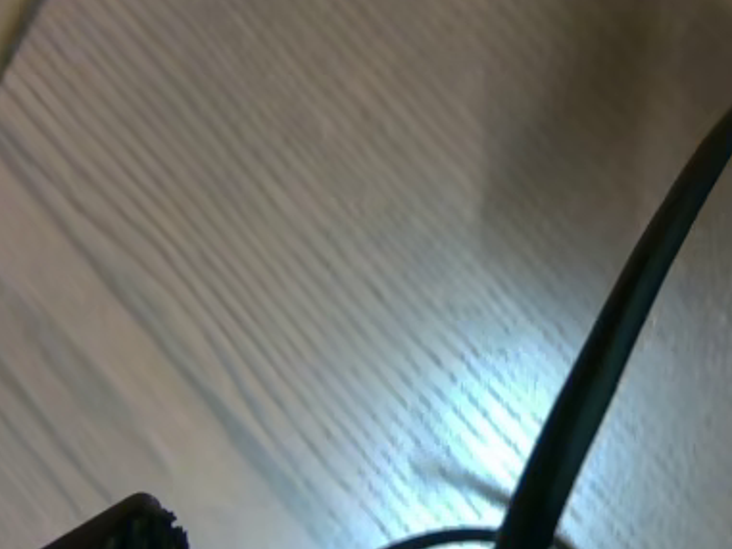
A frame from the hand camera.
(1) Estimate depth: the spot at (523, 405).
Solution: Around 168 mm.
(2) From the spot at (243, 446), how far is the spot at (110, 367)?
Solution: Around 59 mm.
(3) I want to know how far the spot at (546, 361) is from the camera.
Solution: Around 164 mm.
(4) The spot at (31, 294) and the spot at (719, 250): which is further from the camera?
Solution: The spot at (31, 294).
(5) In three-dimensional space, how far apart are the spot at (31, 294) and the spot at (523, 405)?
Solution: Around 185 mm.
